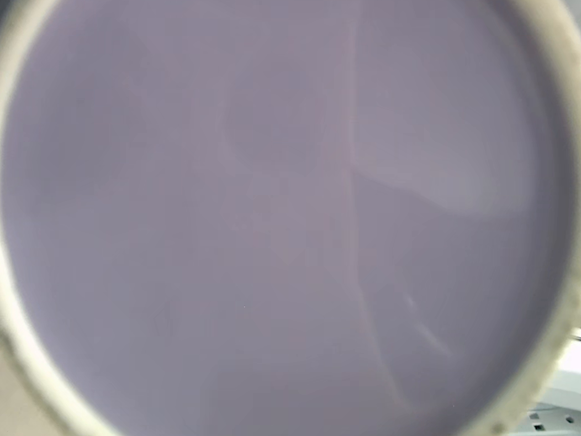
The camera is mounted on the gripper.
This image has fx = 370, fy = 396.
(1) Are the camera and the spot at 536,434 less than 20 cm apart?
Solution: no
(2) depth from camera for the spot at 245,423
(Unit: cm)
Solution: 4.9 cm from the camera.
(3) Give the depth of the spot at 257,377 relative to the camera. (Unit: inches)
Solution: It's about 1.9 in away.
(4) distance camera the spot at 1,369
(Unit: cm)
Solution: It's roughly 34.7 cm from the lens.
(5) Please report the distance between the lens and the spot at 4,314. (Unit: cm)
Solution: Around 4.6 cm.
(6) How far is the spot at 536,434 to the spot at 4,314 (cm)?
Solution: Around 44.9 cm.
